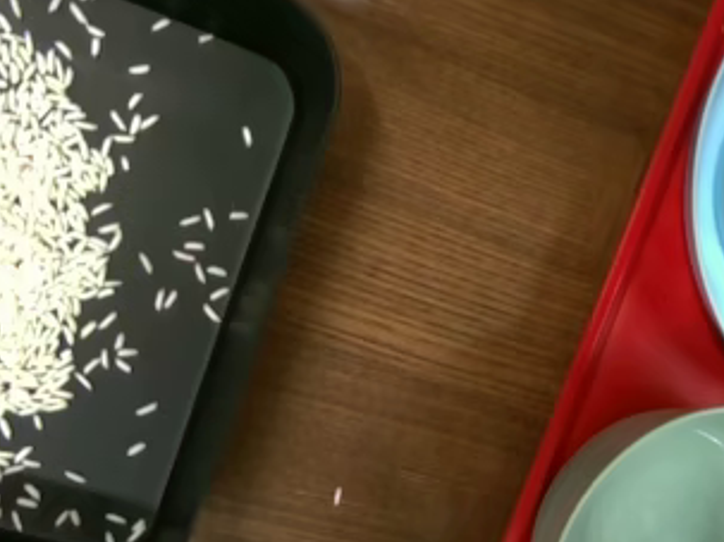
In this image, the depth of the surface at (x=471, y=149) is roughly 26 centimeters.
In this image, the depth of the surface at (x=574, y=204) is roughly 27 centimeters.
In this image, the depth of the surface at (x=464, y=58) is roughly 26 centimeters.
In this image, the depth of the surface at (x=510, y=404) is roughly 27 centimeters.
In this image, the depth of the surface at (x=228, y=1) is roughly 23 centimeters.
In this image, the depth of the surface at (x=311, y=163) is roughly 23 centimeters.
Looking through the camera, the surface at (x=213, y=177) is about 25 centimeters away.
